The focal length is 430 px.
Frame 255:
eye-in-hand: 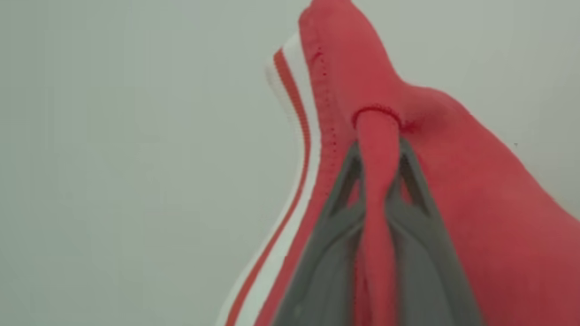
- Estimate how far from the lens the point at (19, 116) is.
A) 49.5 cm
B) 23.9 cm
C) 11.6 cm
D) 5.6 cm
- A
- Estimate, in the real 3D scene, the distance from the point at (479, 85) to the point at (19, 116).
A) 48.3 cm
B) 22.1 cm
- A
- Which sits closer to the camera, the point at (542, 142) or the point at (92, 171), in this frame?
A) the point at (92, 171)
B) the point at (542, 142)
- B
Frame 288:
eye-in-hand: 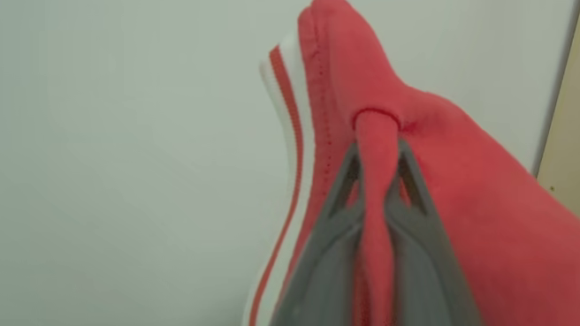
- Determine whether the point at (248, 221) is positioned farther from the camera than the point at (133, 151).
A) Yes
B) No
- A
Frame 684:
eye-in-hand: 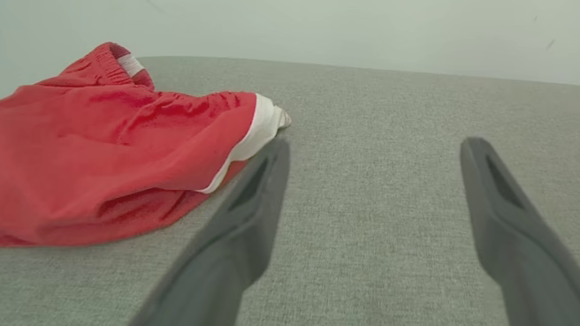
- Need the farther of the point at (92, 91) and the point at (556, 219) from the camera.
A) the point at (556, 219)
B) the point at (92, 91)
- B
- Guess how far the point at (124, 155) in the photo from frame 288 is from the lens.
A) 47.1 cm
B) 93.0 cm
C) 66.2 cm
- A
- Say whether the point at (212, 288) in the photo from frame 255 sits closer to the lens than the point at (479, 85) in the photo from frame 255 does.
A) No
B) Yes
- A
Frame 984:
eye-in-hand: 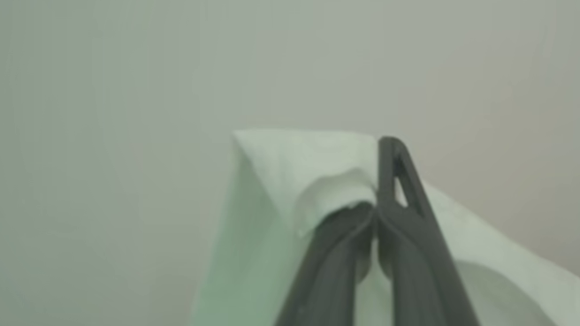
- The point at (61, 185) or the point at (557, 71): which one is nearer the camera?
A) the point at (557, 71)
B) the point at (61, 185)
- B
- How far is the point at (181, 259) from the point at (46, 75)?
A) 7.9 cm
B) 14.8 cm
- B
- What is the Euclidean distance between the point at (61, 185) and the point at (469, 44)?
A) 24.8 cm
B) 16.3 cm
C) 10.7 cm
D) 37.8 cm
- D
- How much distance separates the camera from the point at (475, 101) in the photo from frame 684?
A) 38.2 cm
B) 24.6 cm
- A
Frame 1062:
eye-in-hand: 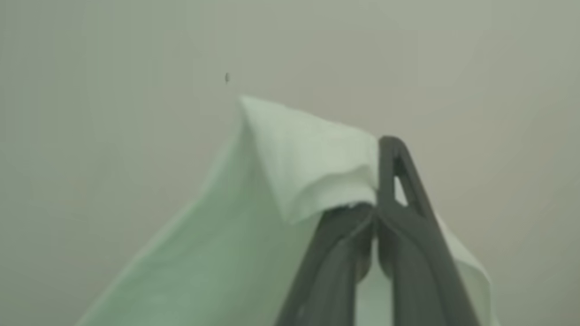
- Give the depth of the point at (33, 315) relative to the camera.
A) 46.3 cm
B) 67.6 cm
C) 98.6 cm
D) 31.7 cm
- A
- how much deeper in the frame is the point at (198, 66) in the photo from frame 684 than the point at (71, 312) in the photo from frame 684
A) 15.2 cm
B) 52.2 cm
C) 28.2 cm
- C
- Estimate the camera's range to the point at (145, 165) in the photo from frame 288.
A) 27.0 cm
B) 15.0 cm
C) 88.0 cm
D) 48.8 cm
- D
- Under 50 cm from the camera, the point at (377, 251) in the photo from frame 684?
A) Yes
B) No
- A
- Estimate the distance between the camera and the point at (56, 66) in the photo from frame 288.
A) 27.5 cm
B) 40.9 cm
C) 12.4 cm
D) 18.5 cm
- B
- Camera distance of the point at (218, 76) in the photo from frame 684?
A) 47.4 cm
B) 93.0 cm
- A
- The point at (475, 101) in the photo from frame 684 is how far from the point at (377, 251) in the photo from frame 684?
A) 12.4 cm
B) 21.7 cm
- B
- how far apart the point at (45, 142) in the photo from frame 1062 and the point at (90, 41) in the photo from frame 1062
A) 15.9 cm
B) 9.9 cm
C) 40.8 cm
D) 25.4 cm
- B
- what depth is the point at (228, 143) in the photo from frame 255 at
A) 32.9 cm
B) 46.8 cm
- B
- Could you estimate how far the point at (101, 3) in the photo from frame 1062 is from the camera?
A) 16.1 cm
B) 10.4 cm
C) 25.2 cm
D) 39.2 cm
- D
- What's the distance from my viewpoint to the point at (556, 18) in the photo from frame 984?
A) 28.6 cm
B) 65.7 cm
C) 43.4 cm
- C
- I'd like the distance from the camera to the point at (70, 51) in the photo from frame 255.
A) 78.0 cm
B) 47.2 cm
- B
